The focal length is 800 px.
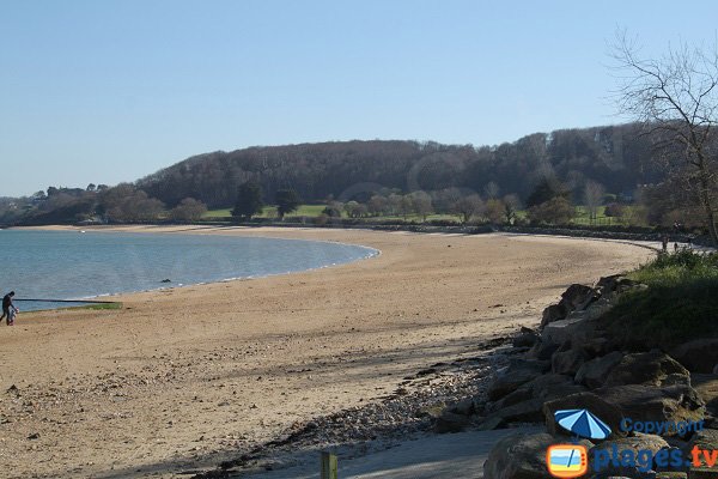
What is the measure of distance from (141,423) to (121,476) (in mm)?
2302

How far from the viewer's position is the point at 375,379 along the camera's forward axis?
39.2 feet

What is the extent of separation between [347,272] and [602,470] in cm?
3441

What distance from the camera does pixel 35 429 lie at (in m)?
10.6

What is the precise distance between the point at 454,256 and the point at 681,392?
1622 inches

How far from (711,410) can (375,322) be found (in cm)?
1352

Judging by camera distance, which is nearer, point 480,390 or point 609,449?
point 609,449

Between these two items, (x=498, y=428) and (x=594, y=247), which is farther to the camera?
(x=594, y=247)

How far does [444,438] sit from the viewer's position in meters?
7.37

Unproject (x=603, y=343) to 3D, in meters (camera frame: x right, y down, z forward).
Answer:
(2.62, 1.11, 8.59)

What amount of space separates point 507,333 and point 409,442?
784cm

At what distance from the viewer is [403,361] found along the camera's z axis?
43.9 ft

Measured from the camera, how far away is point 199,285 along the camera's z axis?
3488 cm

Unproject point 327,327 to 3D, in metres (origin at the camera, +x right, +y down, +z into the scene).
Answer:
(-0.76, 2.10, 19.19)

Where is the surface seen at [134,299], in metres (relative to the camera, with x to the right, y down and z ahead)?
(-8.21, 2.21, 29.39)

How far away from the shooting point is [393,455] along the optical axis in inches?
279

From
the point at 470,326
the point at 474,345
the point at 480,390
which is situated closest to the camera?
the point at 480,390

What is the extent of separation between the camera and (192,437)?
9516 millimetres

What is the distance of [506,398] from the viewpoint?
8.09 meters

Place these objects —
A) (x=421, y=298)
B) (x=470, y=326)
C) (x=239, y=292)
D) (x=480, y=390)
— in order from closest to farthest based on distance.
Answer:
(x=480, y=390)
(x=470, y=326)
(x=421, y=298)
(x=239, y=292)

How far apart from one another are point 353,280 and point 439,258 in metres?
14.2

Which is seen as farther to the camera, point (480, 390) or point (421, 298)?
point (421, 298)

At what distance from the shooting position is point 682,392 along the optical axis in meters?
5.90
